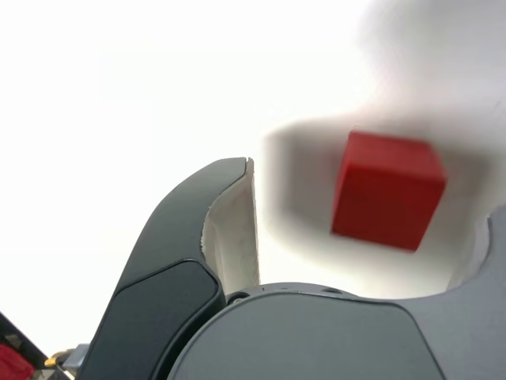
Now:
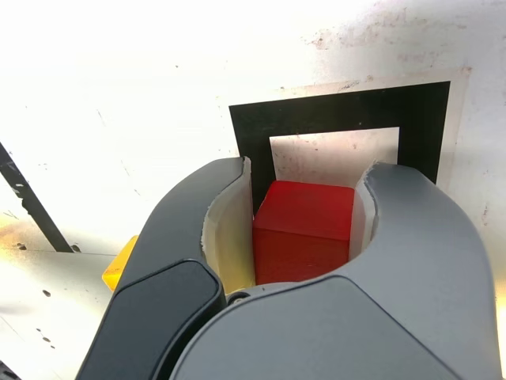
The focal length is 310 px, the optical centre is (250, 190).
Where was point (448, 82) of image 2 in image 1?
out of view
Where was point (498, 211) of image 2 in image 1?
out of view
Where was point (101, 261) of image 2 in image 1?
out of view
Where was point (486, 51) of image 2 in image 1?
out of view
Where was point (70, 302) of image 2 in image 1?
out of view
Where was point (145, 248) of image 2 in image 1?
on the gripper
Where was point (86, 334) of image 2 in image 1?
out of view
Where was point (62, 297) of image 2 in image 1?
out of view
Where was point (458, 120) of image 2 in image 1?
out of view
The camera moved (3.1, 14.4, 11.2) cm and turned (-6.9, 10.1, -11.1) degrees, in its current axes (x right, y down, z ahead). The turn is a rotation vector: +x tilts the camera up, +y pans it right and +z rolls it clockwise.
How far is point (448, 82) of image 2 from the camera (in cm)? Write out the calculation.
Same point in image 1: out of view, so can't triangulate
Estimated depth ~ 12.6 cm
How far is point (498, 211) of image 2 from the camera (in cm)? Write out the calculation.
Same point in image 1: out of view, so can't triangulate
Estimated depth ~ 15.0 cm
